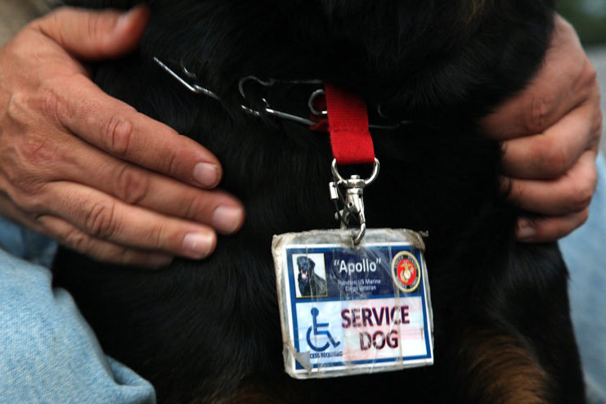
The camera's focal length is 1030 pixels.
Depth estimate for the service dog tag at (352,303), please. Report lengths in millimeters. about 583 mm
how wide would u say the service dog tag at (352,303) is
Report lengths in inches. about 3.4 in
